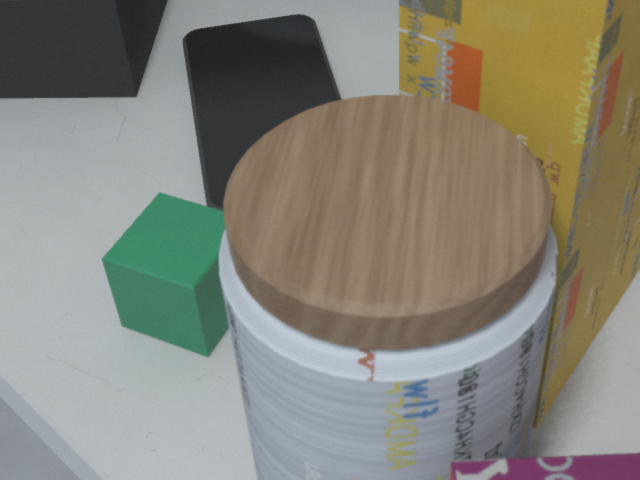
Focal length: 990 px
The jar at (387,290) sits 214 millimeters from the camera.
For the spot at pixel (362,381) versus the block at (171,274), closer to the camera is the spot at pixel (362,381).
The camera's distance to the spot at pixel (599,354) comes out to 367 millimeters.
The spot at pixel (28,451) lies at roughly 1210 millimeters from the camera.
